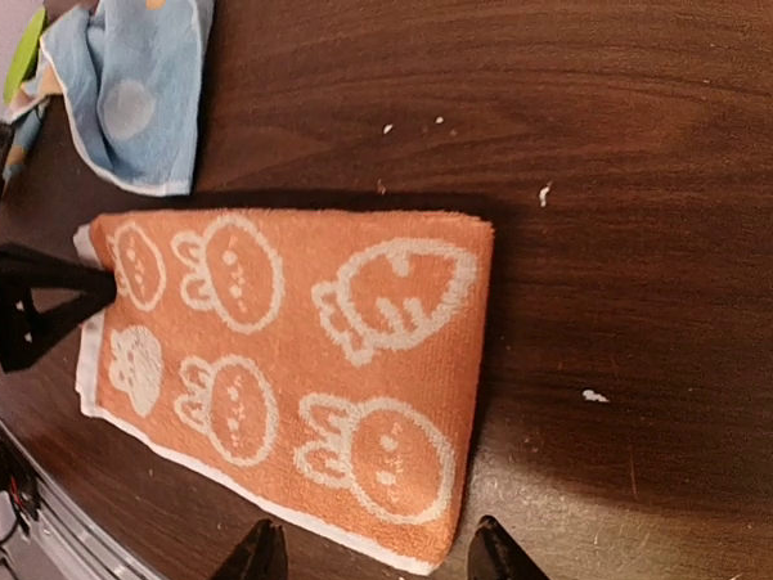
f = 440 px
[request] Relative to the orange towel seen at (x=291, y=354), tell me if the light blue spotted cloth towel seen at (x=127, y=58) is right or left in the image.
(A) left
(B) right
[reply] (A) left
[request] As seen in the frame, should the light blue spotted cloth towel seen at (x=127, y=58) be carried up or down to reach the orange towel seen at (x=291, y=354)?
(A) down
(B) up
[reply] (A) down
[request] Would advancing the gripper 41 cm along its pointing direction carry the fingertips beyond the point level with the light blue spotted cloth towel seen at (x=127, y=58)?
(A) Yes
(B) No
[reply] (A) Yes
